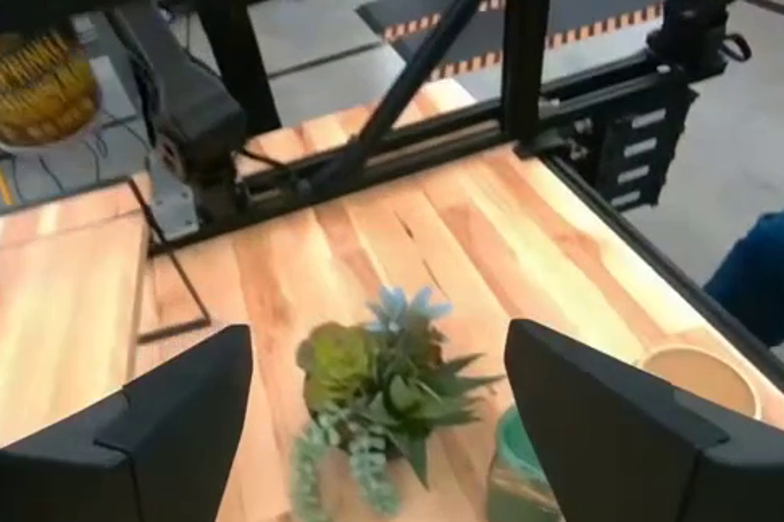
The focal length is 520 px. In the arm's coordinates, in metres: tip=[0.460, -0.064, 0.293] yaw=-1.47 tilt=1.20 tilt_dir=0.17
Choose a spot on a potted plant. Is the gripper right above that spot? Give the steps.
Potted plant: at (381, 381)
Where the gripper would land: below the picture
Error right in the picture ≈ -0.019 m
Error up in the picture ≈ 0.129 m
Picture right, in the arm's axes = (cos(yaw), sin(yaw)) = (cos(-1.47), sin(-1.47)) = (0.101, -0.995)
Picture up, in the arm's axes = (-sin(yaw), cos(yaw)) = (0.995, 0.101)
Move = error right × picture right + error up × picture up = -0.019 × (0.101, -0.995) + 0.129 × (0.995, 0.101) = (0.126, 0.032) m
Target = tip + move = (0.460, -0.064) + (0.126, 0.032) = (0.586, -0.032) m
Distance to move = √(0.126² + 0.032²) = 0.130 m
Lined up (within 0.02 m)? 0.130 ≥ 0.02, so no
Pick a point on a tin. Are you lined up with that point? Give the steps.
Tin: at (21, 65)
Where the gripper would land: below the picture
Error right in the picture ≈ -0.121 m
Error up in the picture ≈ 0.117 m
Picture right, in the arm's axes = (cos(yaw), sin(yaw)) = (cos(-1.47), sin(-1.47)) = (0.101, -0.995)
Picture up, in the arm's axes = (-sin(yaw), cos(yaw)) = (0.995, 0.101)
Move = error right × picture right + error up × picture up = -0.121 × (0.101, -0.995) + 0.117 × (0.995, 0.101) = (0.104, 0.132) m
Target = tip + move = (0.460, -0.064) + (0.104, 0.132) = (0.564, 0.068) m
Distance to move = √(0.104² + 0.132²) = 0.168 m
Lined up (within 0.02 m)? 0.168 ≥ 0.02, so no
